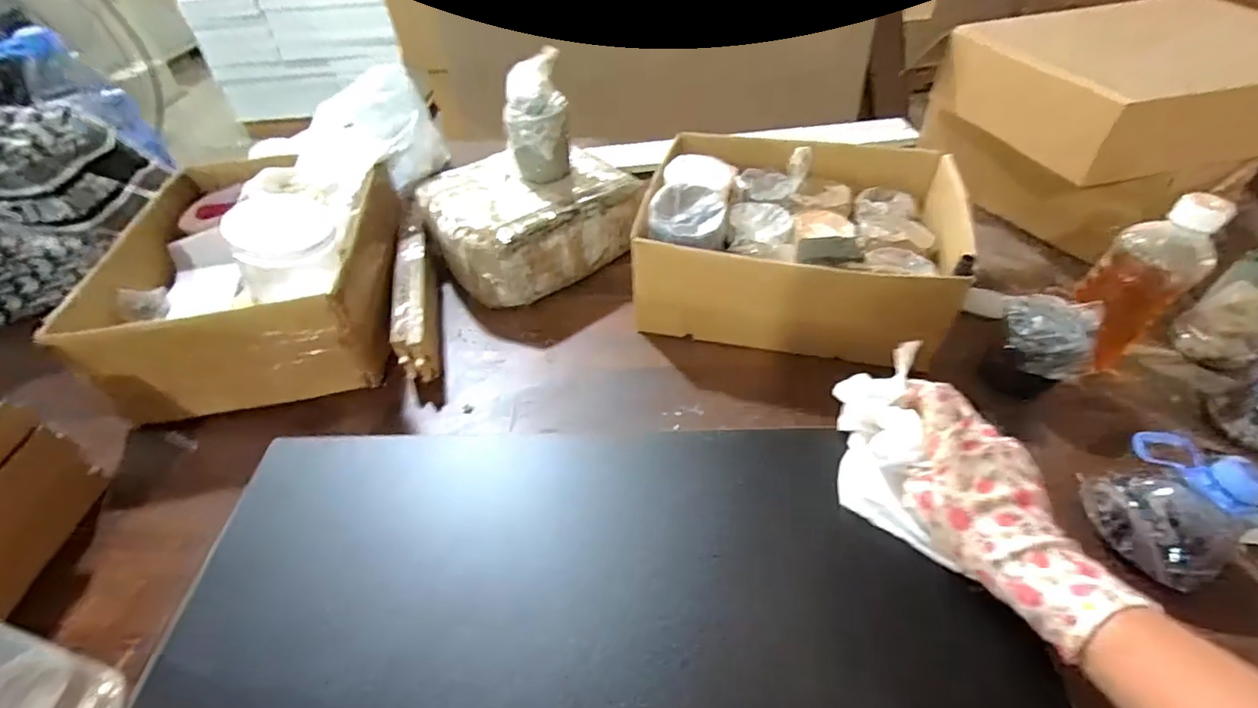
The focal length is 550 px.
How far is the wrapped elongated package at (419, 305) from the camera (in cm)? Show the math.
Opposite edges: (410, 225), (416, 380)
Physical size ≈ 17.7 cm
Size in pixels = √((416 - 410)² + (380 - 225)²) = 155 px
Depth = focal length · physical size / size in pixels = 550 · 17.7 / 155 = 62.8 cm
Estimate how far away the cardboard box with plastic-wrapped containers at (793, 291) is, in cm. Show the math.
Opposite edges: (630, 233), (971, 265)
Physical size ≈ 38.7 cm
Size in pixels = √((971 - 630)² + (265 - 233)²) = 342 px
Depth = focal length · physical size / size in pixels = 550 · 38.7 / 342 = 62.2 cm
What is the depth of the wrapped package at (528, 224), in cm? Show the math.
Opposite edges: (414, 197), (642, 197)
Physical size ≈ 28.2 cm
Size in pixels = 642 - 414 = 228 px
Depth = focal length · physical size / size in pixels = 550 · 28.2 / 228 = 68.0 cm
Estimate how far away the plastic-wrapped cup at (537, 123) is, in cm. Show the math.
Opposite edges: (542, 48), (547, 183)
Physical size ≈ 15.6 cm
Size in pixels = √((547 - 542)² + (183 - 48)²) = 135 px
Depth = focal length · physical size / size in pixels = 550 · 15.6 / 135 = 63.6 cm
